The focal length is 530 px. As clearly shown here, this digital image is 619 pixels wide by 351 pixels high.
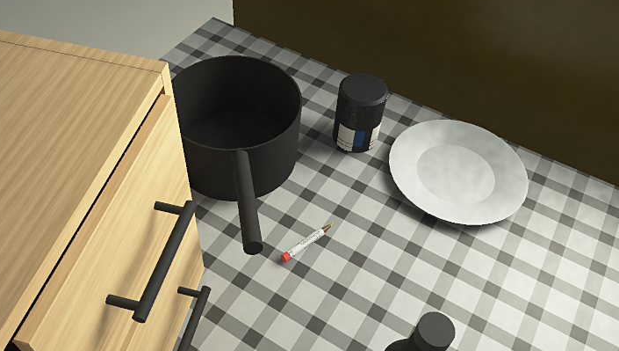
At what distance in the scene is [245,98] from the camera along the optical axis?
880 millimetres

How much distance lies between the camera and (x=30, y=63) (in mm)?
445

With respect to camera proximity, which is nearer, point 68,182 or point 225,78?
point 68,182

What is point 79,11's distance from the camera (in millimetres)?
2150

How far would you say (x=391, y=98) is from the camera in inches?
37.45

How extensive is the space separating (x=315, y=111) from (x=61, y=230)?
2.032ft

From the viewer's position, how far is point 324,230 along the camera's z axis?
74.7 centimetres

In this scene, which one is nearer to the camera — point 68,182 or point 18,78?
point 68,182

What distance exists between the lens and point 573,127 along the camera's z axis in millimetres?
917

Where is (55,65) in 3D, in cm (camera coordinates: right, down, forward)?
(-21.7, -9.4, 44.5)

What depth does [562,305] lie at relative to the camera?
708 mm

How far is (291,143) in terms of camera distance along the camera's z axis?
755 millimetres

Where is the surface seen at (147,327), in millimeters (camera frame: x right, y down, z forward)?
(-160, 150, 509)

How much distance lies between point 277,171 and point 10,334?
490 mm

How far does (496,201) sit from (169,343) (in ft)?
1.67

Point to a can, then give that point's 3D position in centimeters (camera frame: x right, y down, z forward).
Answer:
[359, 112], at (7.4, -9.4, 78.7)

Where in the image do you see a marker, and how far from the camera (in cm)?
(305, 243), 72.9 cm

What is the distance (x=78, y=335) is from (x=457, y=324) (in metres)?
0.48

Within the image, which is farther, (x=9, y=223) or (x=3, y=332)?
(x=9, y=223)

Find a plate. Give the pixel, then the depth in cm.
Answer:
(458, 171), 84.3 cm
